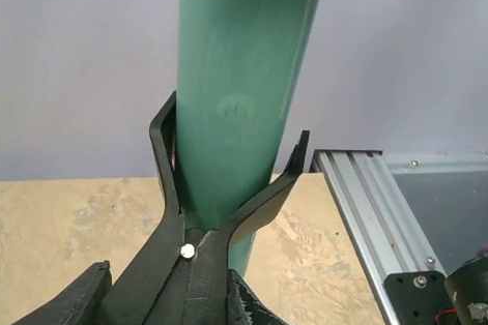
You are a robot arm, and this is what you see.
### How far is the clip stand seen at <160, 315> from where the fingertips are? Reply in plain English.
Straight-line range from the fingertips to the clip stand seen at <160, 315>: 3.0 centimetres.

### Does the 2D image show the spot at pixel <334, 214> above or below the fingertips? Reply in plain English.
The spot at pixel <334, 214> appears above the fingertips in the 2D image.

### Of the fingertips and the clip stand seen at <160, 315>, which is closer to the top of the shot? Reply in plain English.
The fingertips are closer to the top edge than the clip stand seen at <160, 315>.

